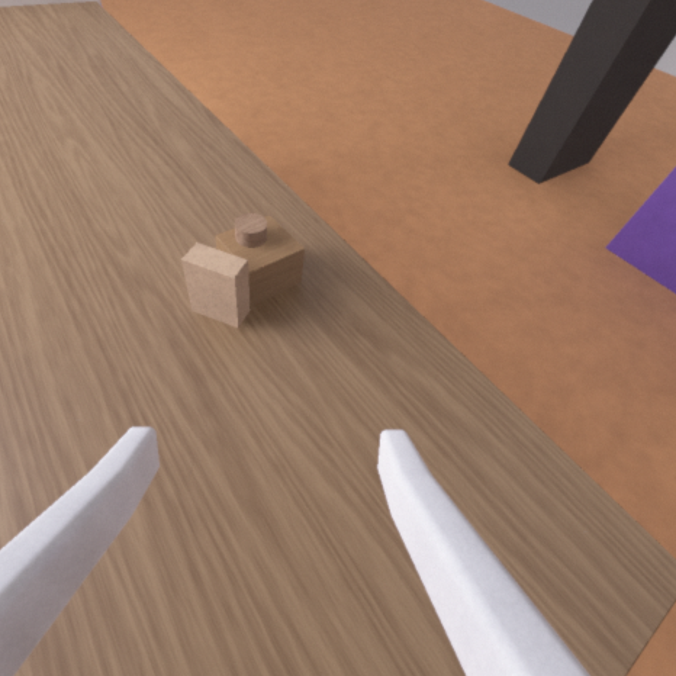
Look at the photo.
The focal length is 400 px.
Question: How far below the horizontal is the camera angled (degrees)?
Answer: 52

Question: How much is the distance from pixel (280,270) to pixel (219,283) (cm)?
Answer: 9.0

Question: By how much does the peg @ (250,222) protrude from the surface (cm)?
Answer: 2.2

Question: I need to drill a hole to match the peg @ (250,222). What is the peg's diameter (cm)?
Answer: 3.9

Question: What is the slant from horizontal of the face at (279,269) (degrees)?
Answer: 89

